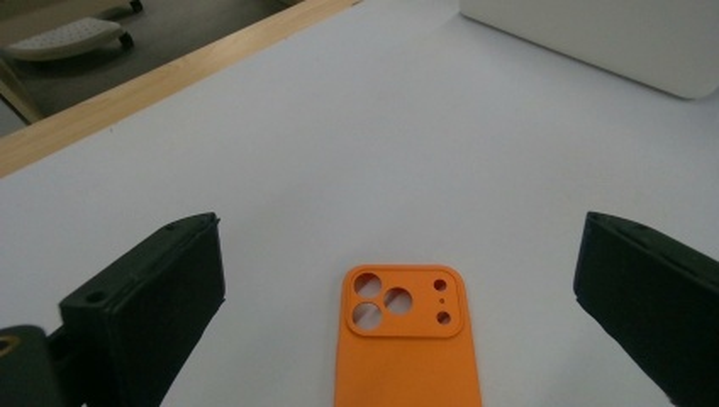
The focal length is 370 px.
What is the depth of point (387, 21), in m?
0.44
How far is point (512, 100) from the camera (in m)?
0.34
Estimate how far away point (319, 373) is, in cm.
20.7
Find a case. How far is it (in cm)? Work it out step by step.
Position in the image: (407, 346)
Opposite edges: (339, 335), (472, 335)
Size in pixels = 472 - 339 = 133 px
True size ≈ 7.4 cm
Distance = focal length · true size / size in pixels = 370 · 7.4 / 133 = 20.6 cm
